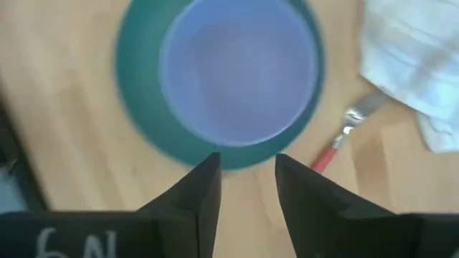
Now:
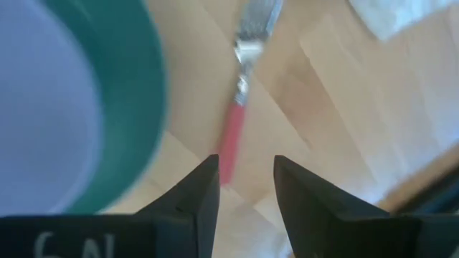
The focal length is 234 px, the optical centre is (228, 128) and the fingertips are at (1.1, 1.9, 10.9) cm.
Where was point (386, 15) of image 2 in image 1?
[440, 137]
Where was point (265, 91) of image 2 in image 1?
[350, 149]
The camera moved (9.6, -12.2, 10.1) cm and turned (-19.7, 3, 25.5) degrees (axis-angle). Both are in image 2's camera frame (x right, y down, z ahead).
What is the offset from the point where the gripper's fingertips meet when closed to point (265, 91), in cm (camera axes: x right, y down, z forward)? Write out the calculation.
Same point in image 1: (350, 149)
Lens distortion: small
With the camera's turn undone = (350, 149) rotated by (19.7, -3, -25.5) degrees = (322, 15)
Parallax in y = 15 - 91 = -76 px
Pixels from centre = 15 - 128 = -113 px
Depth = (focal length · move down - pixels from centre · move ahead) / parallax = (234 · (-12.2) - (-113) · 10.1) / (-76) = (-2854.8 - (-1141.3)) / (-76) = -1713.5 / (-76) = 22.5 cm
Right of the camera = (x - centre x) · depth / focal length = (265 - 228) · 22.5 / 234 = 3.6 cm
Down from the camera = (y - centre y) · depth / focal length = (91 - 128) · 22.5 / 234 = -3.6 cm
From the fingertips = (right, down, depth) - fingertips = (3.6, -3.6, 22.5) - (1.1, 1.9, 10.9) = (2.5, -5.5, 11.6) cm
Between the fingers? no
